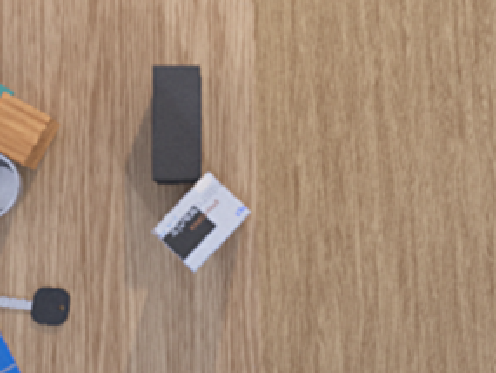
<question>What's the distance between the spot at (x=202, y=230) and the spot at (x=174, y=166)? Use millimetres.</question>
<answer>86</answer>
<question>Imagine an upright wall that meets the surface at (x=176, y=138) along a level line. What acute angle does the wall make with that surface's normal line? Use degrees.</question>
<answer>0</answer>
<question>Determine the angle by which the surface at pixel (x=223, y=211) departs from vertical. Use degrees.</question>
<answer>90</answer>
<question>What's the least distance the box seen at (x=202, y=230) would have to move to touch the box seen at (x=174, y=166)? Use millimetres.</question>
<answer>5</answer>
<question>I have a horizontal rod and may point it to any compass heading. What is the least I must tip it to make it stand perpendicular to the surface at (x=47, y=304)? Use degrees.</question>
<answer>90</answer>
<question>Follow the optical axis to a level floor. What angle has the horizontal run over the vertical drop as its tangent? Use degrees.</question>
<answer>4</answer>
